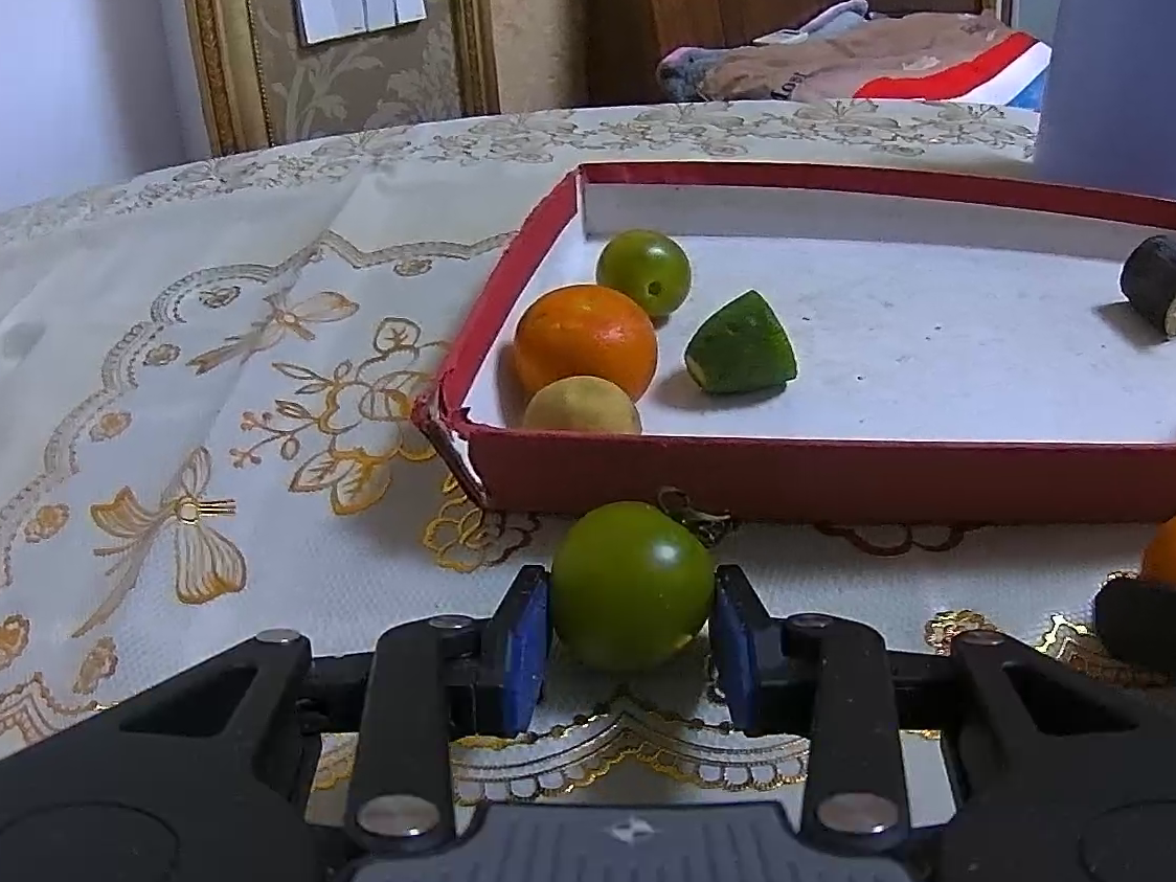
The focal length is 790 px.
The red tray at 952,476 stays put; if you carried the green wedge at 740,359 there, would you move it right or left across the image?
Right.
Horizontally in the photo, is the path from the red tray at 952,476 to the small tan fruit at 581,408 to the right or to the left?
Left.
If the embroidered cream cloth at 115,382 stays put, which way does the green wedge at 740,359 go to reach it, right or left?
Left.
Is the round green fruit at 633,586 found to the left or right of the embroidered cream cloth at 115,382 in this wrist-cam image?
Right.
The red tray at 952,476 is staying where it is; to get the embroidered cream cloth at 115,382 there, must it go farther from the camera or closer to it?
Closer.
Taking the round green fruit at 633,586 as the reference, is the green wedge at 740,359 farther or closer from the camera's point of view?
Farther.
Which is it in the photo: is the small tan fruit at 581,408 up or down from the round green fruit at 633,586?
Up.
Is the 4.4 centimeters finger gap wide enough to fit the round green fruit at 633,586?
Yes.
